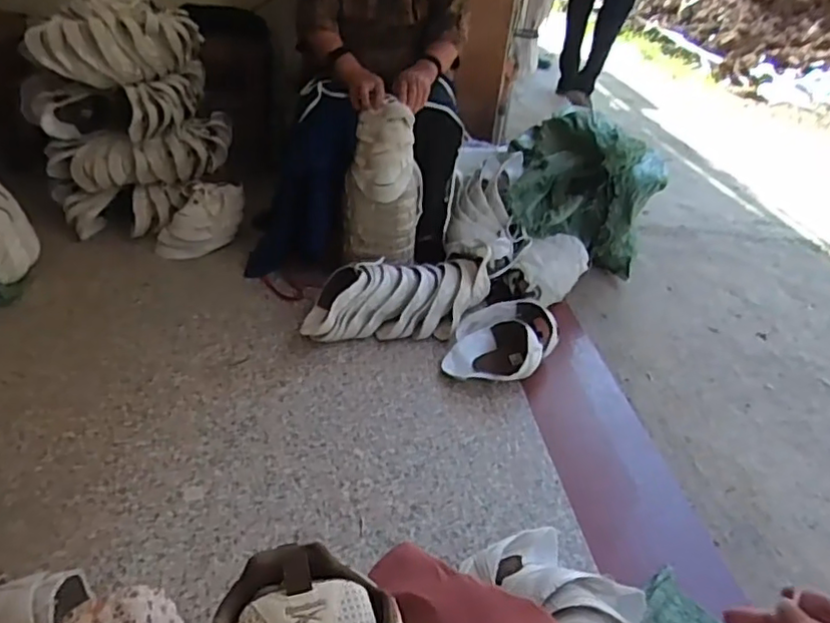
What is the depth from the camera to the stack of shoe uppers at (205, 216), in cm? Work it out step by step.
Opposite edges: (233, 184), (175, 260)
Physical size across the view ≈ 25.4 cm
Apparent size = √((233 − 175)² + (260 − 184)²) = 96 px
Focal length ≈ 620 px
Depth = focal length × physical size / apparent size = 620 × 25.4 / 96 = 164.0 cm
